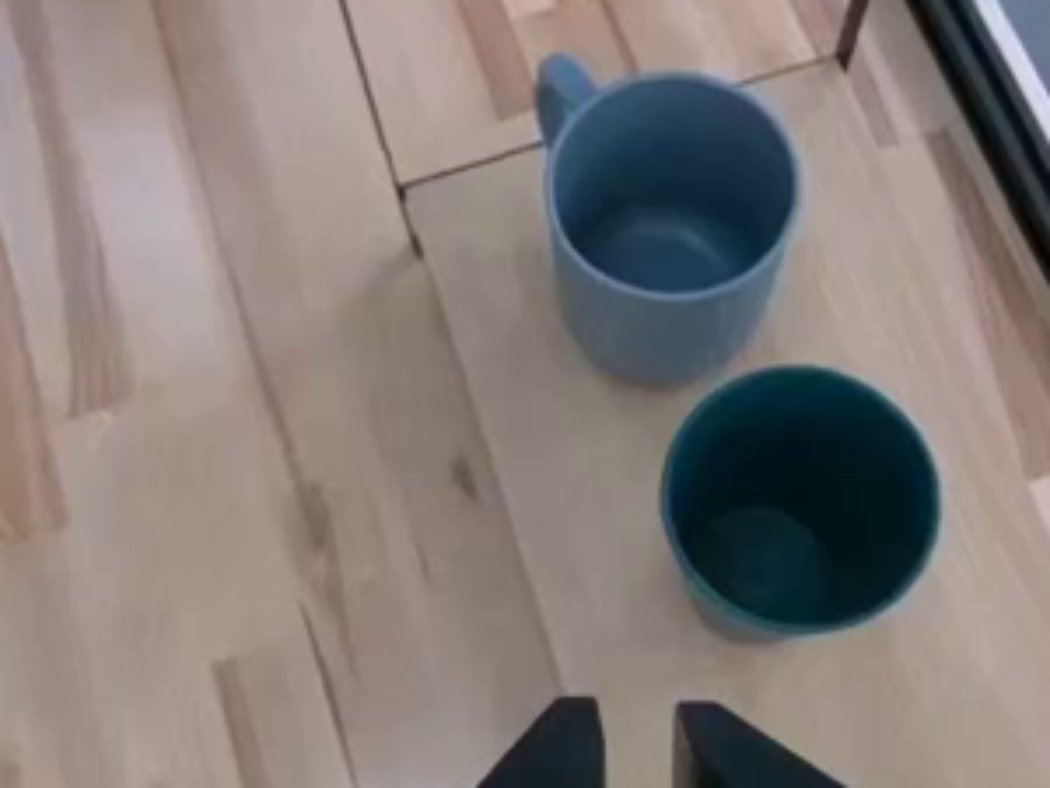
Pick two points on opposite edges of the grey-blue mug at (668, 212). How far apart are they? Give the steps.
Actual size ≈ 11.1 cm
Opposite edges: (668, 75), (668, 386)
Apparent size = 386 - 75 = 311 px
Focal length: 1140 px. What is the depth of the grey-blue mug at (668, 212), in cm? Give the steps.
Depth = focal length * actual size / apparent size = 1140 * 11.1 / 311 = 40.7 cm
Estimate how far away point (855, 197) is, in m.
0.48
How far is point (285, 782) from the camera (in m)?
0.47
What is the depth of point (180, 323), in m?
0.53
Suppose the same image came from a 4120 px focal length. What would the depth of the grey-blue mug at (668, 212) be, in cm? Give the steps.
Depth = focal length * actual size / apparent size = 4120 * 11.1 / 311 = 147.0 cm
